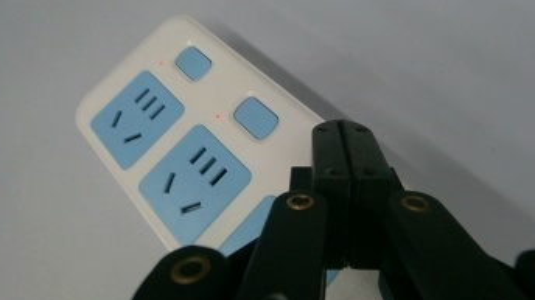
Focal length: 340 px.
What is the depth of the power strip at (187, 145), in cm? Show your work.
Actual size ~ 6.8 cm
Endpoints: (139, 207), (250, 64)
Size in the image = sqrt((250 - 139)**2 + (207 - 64)**2) = 181 px
Distance = focal length * actual size / size in the image = 340 * 6.8 / 181 = 12.8 cm
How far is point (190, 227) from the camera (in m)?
0.115
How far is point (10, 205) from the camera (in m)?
0.175
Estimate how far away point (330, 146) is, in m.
0.089
